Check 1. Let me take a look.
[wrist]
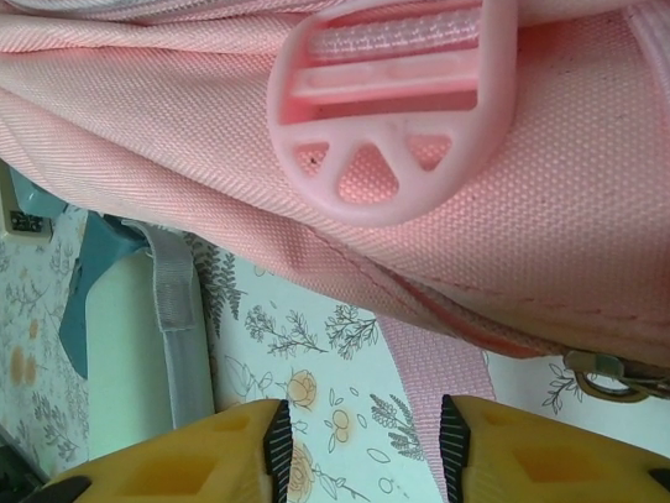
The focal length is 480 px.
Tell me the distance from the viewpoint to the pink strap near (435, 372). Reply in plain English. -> Close to 17.9 centimeters.
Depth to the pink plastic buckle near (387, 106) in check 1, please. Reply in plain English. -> Depth: 7.5 centimeters.
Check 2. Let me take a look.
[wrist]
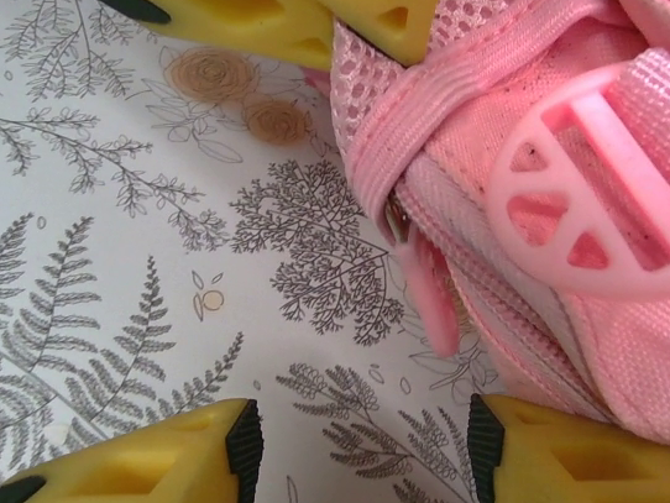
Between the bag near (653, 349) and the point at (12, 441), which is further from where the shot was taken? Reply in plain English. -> The point at (12, 441) is deeper.
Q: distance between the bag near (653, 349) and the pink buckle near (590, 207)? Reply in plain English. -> I'd say 2.2 centimeters.
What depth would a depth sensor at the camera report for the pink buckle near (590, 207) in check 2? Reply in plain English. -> Somewhere near 6.4 centimeters.
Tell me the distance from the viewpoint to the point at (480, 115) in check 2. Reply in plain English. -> It's about 7.4 centimeters away.
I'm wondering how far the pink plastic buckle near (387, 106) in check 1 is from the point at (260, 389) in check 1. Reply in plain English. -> 20.1 centimeters or so.
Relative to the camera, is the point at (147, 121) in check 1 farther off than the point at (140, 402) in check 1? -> No.
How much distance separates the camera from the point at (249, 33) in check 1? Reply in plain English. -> It's about 9.3 centimeters away.
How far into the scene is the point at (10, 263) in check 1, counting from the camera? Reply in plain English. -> 54.1 centimeters.
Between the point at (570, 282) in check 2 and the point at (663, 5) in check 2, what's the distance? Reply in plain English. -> 4.0 centimeters or so.
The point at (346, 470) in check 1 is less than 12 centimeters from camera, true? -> No.
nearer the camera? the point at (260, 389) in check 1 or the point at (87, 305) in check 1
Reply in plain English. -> The nearer one is the point at (260, 389) in check 1.
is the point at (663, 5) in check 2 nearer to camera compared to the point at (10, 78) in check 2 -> Yes.
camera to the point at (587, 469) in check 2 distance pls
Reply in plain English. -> It's roughly 7.1 centimeters from the lens.
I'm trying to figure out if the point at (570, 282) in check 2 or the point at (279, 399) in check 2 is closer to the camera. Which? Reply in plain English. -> The point at (570, 282) in check 2 is nearer the lens.
